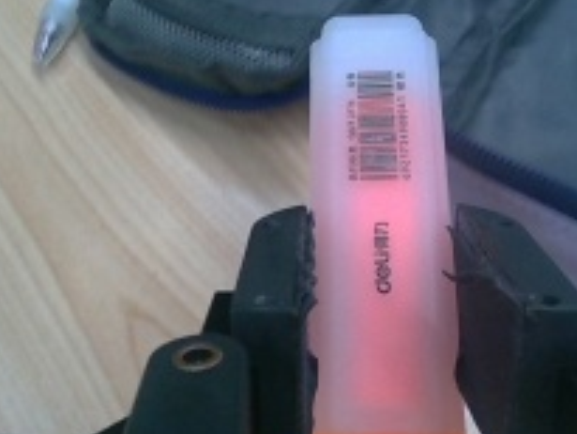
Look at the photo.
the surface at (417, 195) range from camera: 97 millimeters.
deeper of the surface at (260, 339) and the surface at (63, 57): The surface at (63, 57).
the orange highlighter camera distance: 96 millimeters.
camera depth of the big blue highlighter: Big blue highlighter not found.
